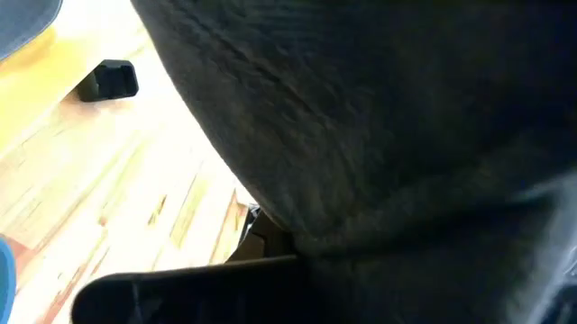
### From where this photo was taken, how far away is the point at (28, 265)? Report lengths in centimeters. Reply in plain English.
I'd estimate 24.4 cm.

### From where this photo was taken, how far away is the point at (221, 183)? Report lengths in centimeters. Reply in plain English.
I'd estimate 58.3 cm.

### From where this photo was taken, how far away is the point at (72, 86)? Report lengths in centimeters. Reply in plain English.
I'd estimate 21.4 cm.

